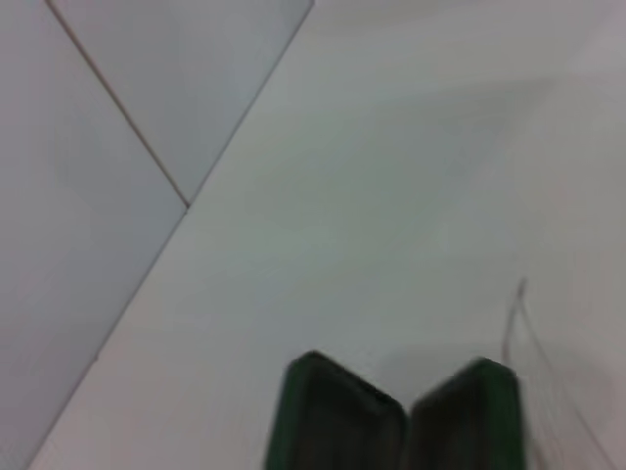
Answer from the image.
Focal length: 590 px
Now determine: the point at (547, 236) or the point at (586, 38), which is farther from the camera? Given the point at (547, 236) and the point at (586, 38), the farther one from the lens is the point at (586, 38).
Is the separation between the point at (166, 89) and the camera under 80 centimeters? Yep
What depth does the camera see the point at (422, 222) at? The distance from the camera to the point at (422, 222) is 38.2 centimeters.
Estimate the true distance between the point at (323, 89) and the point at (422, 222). The 3D distance between the point at (323, 89) and the point at (422, 222) comes to 20.9 centimeters.
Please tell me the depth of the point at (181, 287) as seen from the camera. The camera depth at the point at (181, 287) is 41.9 centimeters.
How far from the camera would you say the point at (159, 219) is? The estimated depth of the point at (159, 219) from the camera is 45.0 centimeters.
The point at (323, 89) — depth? The camera is separated from the point at (323, 89) by 53.9 centimeters.
